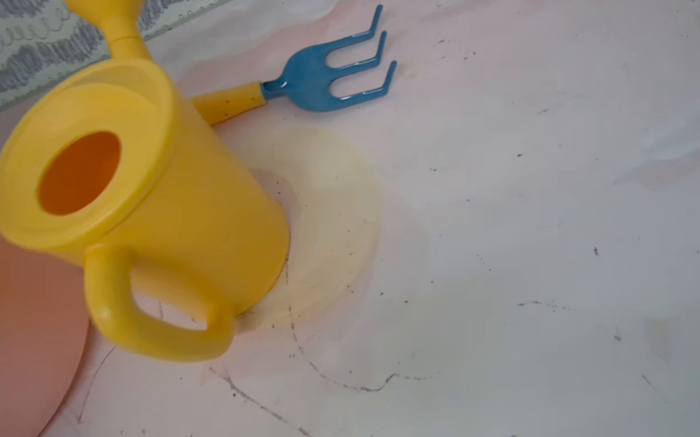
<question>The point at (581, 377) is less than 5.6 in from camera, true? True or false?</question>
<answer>false</answer>
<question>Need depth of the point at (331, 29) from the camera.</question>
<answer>14.0 in</answer>
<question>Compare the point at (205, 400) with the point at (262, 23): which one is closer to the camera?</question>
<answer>the point at (205, 400)</answer>
